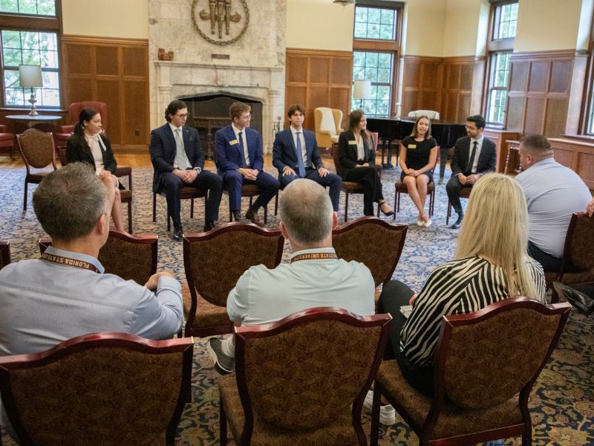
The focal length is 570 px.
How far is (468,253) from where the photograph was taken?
208 centimetres

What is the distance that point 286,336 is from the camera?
1.55 m

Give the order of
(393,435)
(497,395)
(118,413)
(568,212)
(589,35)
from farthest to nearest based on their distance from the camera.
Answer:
(589,35) → (568,212) → (393,435) → (497,395) → (118,413)

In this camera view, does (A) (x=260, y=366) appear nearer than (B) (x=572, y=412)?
Yes

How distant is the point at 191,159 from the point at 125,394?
4737mm

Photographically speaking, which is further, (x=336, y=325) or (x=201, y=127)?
(x=201, y=127)

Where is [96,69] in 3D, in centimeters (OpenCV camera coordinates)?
(-392, -299, 1115)

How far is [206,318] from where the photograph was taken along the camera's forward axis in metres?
2.85

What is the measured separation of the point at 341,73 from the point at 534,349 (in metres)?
11.2

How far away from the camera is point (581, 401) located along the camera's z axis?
2.85 metres

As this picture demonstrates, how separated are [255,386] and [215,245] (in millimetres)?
1229

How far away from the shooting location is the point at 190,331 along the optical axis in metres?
2.85

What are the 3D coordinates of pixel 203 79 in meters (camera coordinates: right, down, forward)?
(-1.84, -2.83, 11.31)

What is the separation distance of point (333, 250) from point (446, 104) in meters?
11.9

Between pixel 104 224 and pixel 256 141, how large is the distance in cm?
465

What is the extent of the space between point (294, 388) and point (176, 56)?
34.3ft

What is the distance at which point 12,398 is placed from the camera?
1.40 metres

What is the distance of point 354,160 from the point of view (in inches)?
258

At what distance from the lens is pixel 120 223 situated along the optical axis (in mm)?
5313

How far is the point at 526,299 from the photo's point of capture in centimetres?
174

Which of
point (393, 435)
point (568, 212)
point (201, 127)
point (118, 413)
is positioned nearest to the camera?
point (118, 413)

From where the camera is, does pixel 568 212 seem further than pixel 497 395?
Yes

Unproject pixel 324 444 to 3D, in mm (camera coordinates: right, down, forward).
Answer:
(87, 688, 1781)
